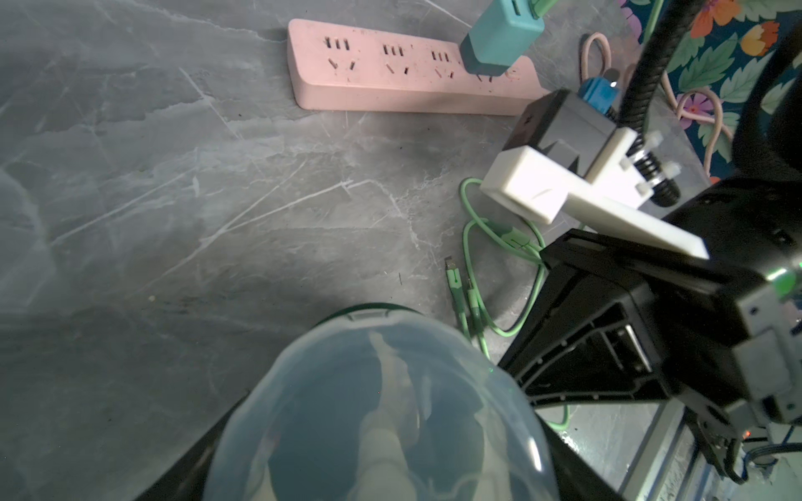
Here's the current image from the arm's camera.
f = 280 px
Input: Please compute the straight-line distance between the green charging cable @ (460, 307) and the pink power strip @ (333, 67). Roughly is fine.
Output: Roughly 18 cm.
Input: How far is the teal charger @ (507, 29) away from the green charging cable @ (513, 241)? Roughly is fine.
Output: Roughly 15 cm.
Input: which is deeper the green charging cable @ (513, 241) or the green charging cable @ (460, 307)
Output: The green charging cable @ (513, 241).
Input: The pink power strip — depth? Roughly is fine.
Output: Roughly 18 cm.
